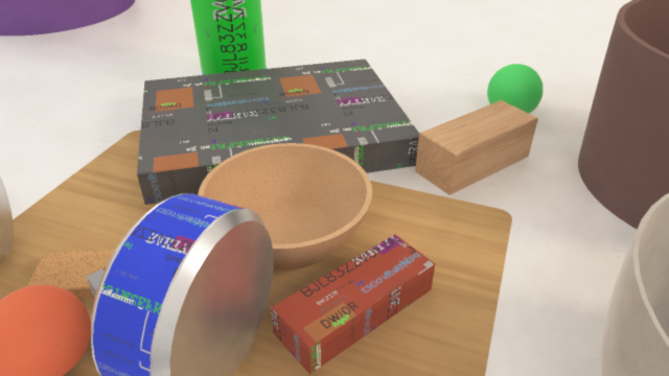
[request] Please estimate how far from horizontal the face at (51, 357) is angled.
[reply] About 79°.
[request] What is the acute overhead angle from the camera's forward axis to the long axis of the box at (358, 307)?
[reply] About 51°.
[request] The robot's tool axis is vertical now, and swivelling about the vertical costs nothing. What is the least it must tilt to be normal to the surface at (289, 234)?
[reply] About 0°.
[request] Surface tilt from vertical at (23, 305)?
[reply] About 83°.
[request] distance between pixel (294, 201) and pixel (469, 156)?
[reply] About 11.6 cm.
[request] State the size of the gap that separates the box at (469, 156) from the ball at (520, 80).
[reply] About 2.2 cm.
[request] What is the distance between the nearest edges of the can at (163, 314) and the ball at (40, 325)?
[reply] About 2.7 cm.
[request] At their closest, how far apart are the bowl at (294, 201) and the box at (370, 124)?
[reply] About 0.5 cm.
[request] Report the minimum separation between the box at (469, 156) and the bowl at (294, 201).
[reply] About 5.8 cm.
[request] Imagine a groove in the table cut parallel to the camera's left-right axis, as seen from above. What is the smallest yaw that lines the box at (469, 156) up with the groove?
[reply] About 35°.
